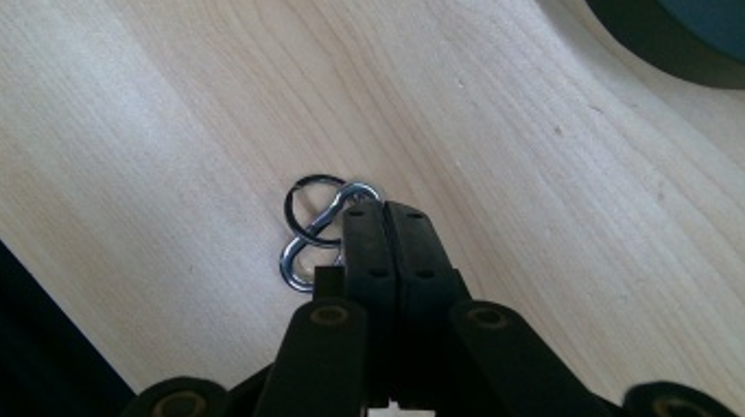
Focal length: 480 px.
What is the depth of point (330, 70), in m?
0.174
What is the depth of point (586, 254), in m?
0.183
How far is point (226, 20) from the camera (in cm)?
17.2
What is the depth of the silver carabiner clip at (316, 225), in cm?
18.4
